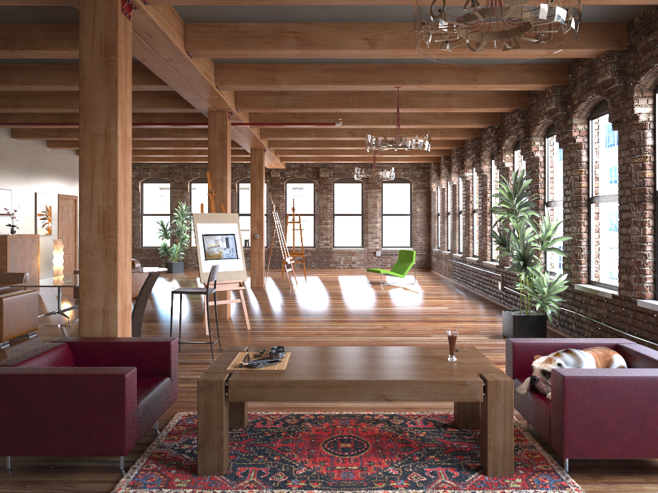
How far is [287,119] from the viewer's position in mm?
10107

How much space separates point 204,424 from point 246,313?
15.3 feet

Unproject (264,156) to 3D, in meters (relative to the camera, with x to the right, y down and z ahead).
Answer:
(-1.46, -2.05, 13.33)

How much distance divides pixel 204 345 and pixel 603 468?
4.59 metres

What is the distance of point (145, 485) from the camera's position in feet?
10.5

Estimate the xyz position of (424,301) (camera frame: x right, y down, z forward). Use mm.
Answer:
(1733, 1005, 10737)

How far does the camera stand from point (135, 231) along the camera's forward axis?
18.0 m

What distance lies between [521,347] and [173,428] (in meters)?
2.45

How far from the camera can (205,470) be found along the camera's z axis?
3310mm

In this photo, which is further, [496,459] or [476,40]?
[496,459]

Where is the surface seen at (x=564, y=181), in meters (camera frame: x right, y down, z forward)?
(2.98, -0.83, 7.41)

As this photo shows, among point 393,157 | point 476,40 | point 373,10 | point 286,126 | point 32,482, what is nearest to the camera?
point 476,40

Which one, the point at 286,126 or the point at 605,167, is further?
the point at 286,126

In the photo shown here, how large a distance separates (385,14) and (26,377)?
14.0 ft

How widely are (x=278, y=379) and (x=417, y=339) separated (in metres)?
4.18

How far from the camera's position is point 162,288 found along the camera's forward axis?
13.0 metres

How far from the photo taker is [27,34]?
225 inches

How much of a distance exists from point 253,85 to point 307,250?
1100 centimetres

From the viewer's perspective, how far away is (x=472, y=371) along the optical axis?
348 cm

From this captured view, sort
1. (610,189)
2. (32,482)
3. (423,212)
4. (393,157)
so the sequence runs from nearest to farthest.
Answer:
(32,482) → (610,189) → (393,157) → (423,212)

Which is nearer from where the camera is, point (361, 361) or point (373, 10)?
point (361, 361)

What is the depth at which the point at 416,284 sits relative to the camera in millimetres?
13798

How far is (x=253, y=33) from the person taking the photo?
5.70m
